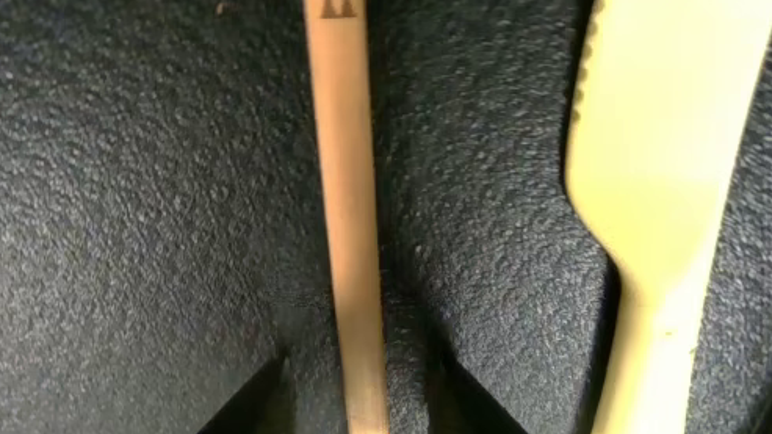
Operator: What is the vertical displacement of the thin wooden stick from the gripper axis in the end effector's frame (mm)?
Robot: 13 up
